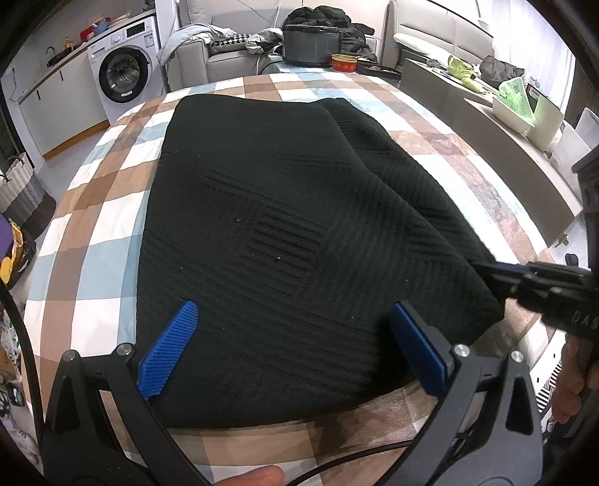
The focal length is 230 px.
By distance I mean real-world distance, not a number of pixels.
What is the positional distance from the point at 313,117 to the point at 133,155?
281mm

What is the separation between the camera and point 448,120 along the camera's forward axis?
609mm

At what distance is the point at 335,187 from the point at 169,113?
0.408m

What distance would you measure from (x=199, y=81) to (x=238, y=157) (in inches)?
65.17

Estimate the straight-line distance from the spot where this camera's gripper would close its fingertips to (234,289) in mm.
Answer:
38

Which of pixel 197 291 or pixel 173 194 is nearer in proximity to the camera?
pixel 197 291

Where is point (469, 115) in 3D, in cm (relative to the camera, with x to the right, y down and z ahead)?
(53.9, -37.0, 48.5)

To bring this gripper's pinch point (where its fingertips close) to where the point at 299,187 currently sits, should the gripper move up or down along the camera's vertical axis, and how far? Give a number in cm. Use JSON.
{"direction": "up", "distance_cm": 7.4}

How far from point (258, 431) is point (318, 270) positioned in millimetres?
115

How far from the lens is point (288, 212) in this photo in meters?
0.169

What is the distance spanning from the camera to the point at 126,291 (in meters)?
0.157

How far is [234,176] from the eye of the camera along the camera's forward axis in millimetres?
194

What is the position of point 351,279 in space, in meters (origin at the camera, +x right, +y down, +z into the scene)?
(0.036, 0.028, 0.141)

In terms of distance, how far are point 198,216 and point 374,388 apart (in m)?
0.171

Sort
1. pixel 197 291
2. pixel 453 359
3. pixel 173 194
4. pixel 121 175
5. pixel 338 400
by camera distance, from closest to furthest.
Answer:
pixel 453 359 → pixel 338 400 → pixel 197 291 → pixel 173 194 → pixel 121 175

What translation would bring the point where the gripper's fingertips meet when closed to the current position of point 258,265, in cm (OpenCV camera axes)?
(-2.3, -1.5, 1.8)

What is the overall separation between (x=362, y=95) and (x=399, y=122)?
0.438ft

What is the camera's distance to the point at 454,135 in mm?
375

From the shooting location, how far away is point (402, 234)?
0.156m

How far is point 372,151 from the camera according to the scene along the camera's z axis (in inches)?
9.41

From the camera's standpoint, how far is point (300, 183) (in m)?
0.191

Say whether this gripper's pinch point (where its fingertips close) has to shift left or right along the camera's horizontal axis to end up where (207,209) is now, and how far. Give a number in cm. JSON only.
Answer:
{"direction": "left", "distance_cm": 6.9}

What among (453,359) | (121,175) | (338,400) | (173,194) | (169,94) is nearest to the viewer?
(453,359)

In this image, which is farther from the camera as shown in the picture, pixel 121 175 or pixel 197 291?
pixel 121 175

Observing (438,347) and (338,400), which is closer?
(438,347)

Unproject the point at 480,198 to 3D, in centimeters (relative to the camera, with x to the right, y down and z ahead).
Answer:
(27.2, -5.4, 25.3)

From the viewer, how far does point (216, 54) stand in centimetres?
132.2
